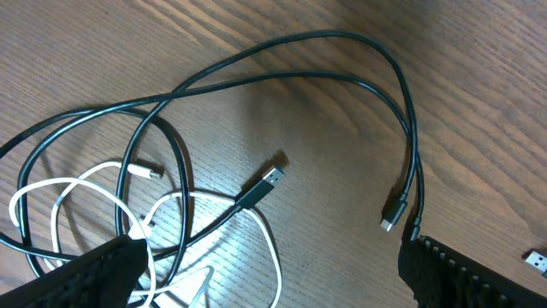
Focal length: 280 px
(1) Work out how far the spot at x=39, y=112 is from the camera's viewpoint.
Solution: 21.0 centimetres
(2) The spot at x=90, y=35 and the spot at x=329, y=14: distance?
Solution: 18.0 centimetres
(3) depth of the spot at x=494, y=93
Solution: 21.5 centimetres
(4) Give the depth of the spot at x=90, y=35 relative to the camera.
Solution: 20.6 centimetres
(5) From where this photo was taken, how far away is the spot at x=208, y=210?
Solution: 21.8 centimetres
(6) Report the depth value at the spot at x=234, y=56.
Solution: 20.7 centimetres
